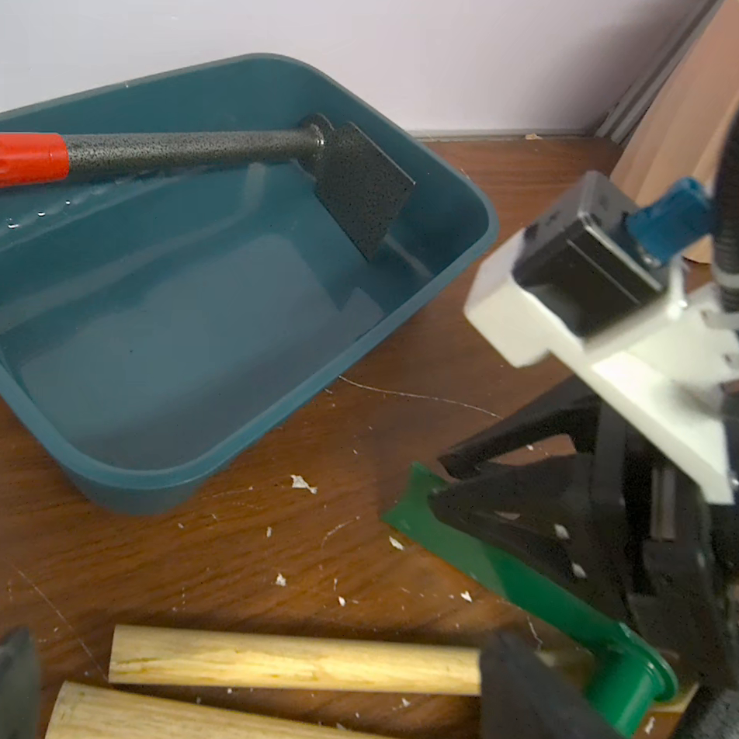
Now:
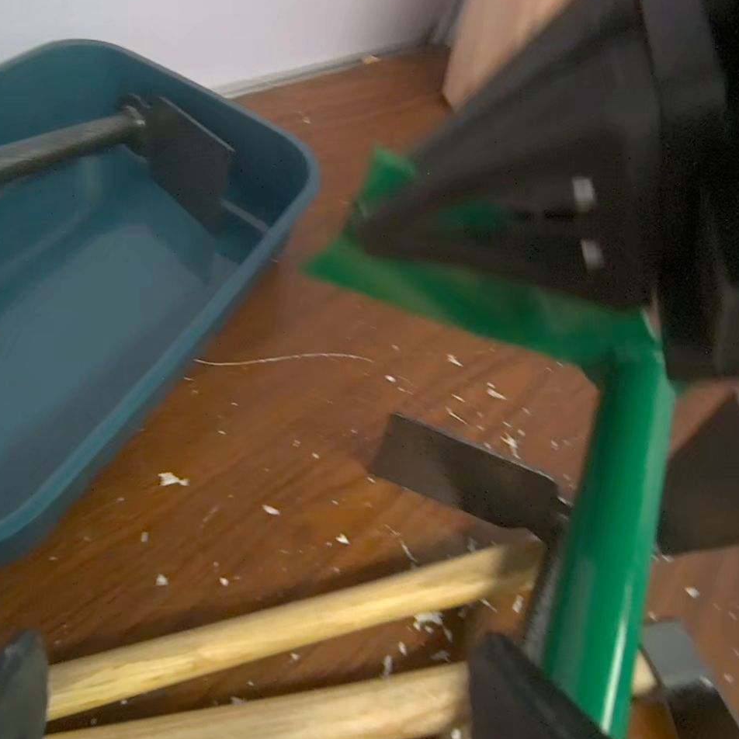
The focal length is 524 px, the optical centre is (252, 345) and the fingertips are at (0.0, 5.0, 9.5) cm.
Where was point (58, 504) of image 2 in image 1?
[210, 474]
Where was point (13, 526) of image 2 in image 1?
[177, 479]
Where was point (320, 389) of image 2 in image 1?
[456, 437]
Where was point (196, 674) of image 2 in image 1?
[309, 685]
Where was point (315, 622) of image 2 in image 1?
[441, 671]
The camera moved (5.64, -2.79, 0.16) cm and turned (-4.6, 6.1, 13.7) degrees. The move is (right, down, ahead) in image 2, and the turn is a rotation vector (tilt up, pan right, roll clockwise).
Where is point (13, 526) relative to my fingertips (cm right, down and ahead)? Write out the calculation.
Match in image 1: (177, 479)
Lens distortion: small
Corrected for the turn = (177, 479) rotated by (4.6, -6.1, -13.7) degrees = (151, 458)
Disparity in x = 151 - 13 = 138 px
Pixels from centre = 151 - 252 = -101 px
Depth = (focal length × move right - pixels from centre × move ahead) / disparity = (524 × 5.64 - (-101) × 0.16) / 138 = (2955.36 - (-16.16)) / 138 = 2971.52 / 138 = 21.5 cm
Right of the camera ≈ -9.9 cm
Down from the camera ≈ 6.9 cm
From the fingertips = (right, down, depth) - fingertips = (-9.9, 6.9, 21.5) - (0.0, 5.0, 9.5) = (-9.9, 1.9, 12.0) cm
Would the fingertips close on that exact spot? no
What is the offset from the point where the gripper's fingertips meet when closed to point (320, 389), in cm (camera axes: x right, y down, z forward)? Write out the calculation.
Match in image 1: (456, 437)
Lens distortion: small
Corrected for the turn = (456, 437) rotated by (4.6, -6.1, -13.7) degrees = (404, 350)
Disparity in x = 404 - 320 = 84 px
Pixels from centre = 404 - 252 = 152 px
Depth = (focal length × move right - pixels from centre × move ahead) / disparity = (524 × 5.64 - 152 × 0.16) / 84 = (2955.36 - 24.32) / 84 = 2931.04 / 84 = 34.9 cm
Right of the camera ≈ 4.5 cm
Down from the camera ≈ 2.7 cm
From the fingertips = (right, down, depth) - fingertips = (4.5, 2.7, 34.9) - (0.0, 5.0, 9.5) = (4.5, -2.3, 25.4) cm
Would the fingertips close on that exact spot? no
